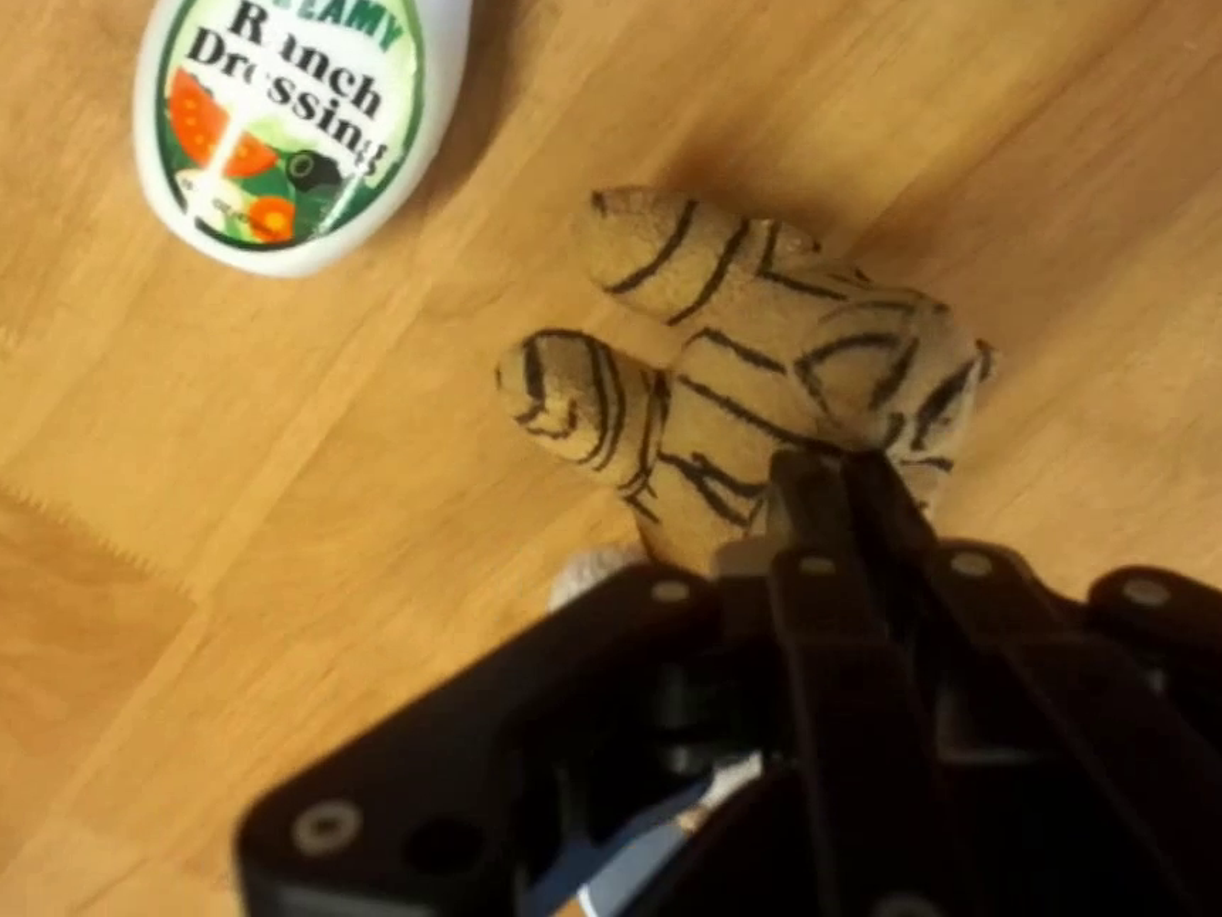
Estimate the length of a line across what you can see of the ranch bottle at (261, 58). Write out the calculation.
True size: about 6.3 cm
Edge pixels: (145, 34), (455, 100)
Size in the image = sqrt((455 - 145)^2 + (100 - 34)^2) = 317 px
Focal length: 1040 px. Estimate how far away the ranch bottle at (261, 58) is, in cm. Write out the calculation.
Distance from the camera = focal length * true size / size in the image = 1040 * 6.3 / 317 = 20.7 cm
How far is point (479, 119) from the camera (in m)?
0.253
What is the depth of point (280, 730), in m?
0.362
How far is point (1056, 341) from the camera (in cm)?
27.1
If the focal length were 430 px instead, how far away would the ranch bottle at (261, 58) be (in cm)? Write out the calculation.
Distance from the camera = focal length * true size / size in the image = 430 * 6.3 / 317 = 8.5 cm
